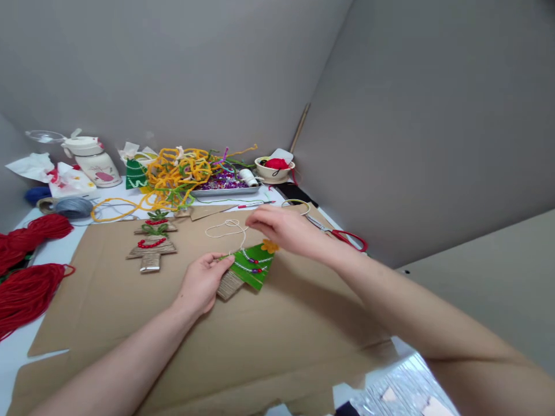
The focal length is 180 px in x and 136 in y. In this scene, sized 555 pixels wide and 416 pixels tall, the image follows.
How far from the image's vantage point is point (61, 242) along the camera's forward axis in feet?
0.928

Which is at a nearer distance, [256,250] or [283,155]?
[256,250]

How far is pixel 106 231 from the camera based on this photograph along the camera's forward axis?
1.086 feet

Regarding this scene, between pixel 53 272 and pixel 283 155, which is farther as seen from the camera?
pixel 283 155

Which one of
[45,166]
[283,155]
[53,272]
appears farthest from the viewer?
[283,155]

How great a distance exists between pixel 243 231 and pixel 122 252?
26.5 centimetres

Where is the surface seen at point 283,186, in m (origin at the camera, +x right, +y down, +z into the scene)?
(0.017, -0.100, 0.660)

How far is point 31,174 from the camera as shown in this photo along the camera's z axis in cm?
30.6

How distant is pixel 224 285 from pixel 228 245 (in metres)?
0.118

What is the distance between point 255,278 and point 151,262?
0.199m

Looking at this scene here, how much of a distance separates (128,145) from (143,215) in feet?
0.898

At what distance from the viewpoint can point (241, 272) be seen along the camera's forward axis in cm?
30.8

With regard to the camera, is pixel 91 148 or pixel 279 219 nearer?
pixel 279 219

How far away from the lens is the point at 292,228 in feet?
0.834

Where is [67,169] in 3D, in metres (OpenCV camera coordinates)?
(-0.510, -0.127, 0.332)

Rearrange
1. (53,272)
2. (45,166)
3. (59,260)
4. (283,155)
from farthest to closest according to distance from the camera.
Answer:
1. (283,155)
2. (45,166)
3. (59,260)
4. (53,272)

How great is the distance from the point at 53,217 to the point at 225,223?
39.4 cm

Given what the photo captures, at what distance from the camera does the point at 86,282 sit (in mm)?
244

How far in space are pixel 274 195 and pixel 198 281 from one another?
0.422 m

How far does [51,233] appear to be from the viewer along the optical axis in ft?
0.910

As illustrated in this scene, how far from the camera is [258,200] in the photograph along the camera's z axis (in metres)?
0.559

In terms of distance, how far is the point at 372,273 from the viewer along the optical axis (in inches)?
10.13

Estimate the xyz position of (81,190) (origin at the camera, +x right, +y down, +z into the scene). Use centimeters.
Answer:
(-50.8, -6.2, 36.3)
